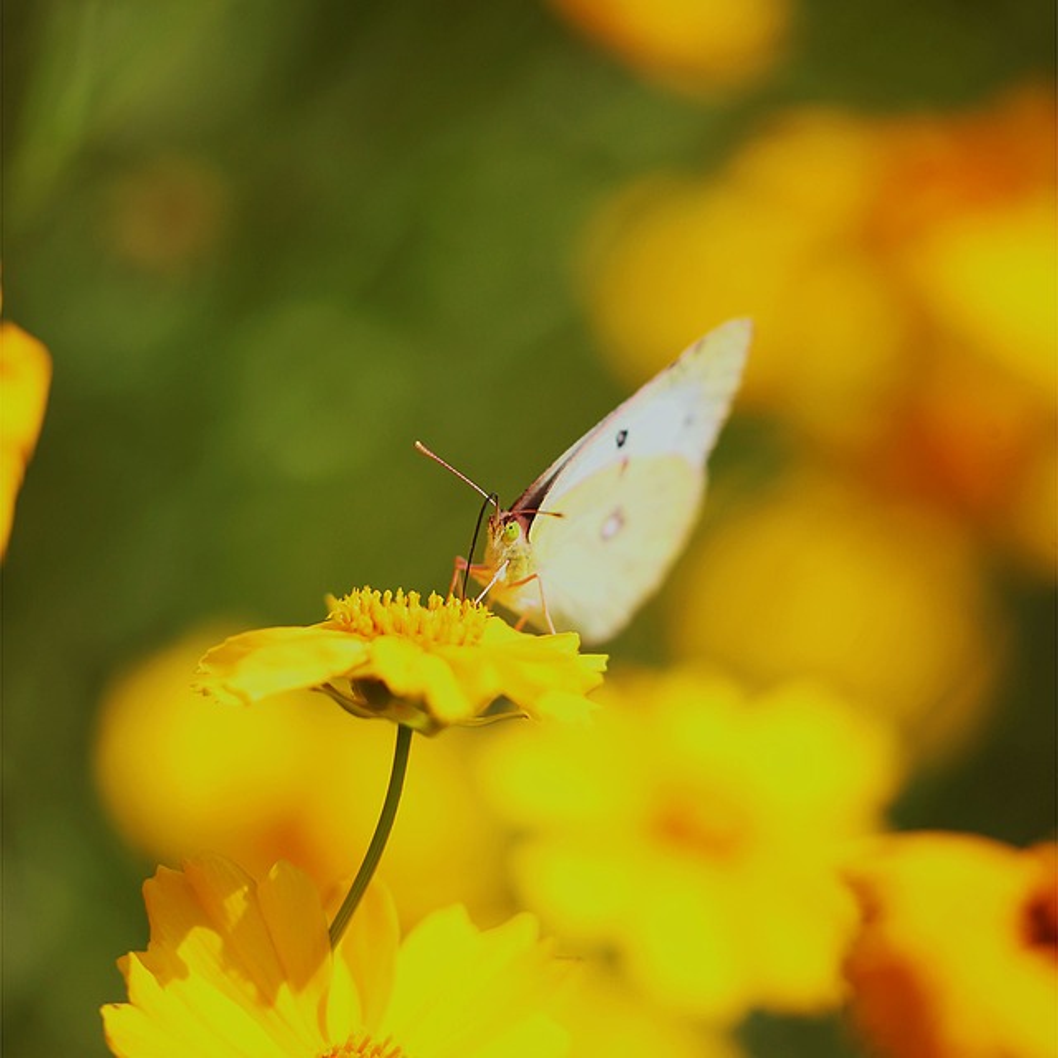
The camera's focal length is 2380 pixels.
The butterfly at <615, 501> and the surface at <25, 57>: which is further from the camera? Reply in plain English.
The surface at <25, 57> is further away.
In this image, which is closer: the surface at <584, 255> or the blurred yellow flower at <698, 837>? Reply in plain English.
The blurred yellow flower at <698, 837>, by the look of it.
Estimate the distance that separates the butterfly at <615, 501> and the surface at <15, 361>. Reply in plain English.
I'd say 6.5 centimetres.
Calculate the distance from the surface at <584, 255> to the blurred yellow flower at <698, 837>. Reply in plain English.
About 17.8 centimetres.
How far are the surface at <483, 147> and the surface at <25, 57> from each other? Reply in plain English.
It's about 13.0 centimetres.
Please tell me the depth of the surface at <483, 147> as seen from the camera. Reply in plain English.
About 45.0 centimetres from the camera.
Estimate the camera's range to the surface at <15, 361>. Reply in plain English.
Maybe 18.9 centimetres.
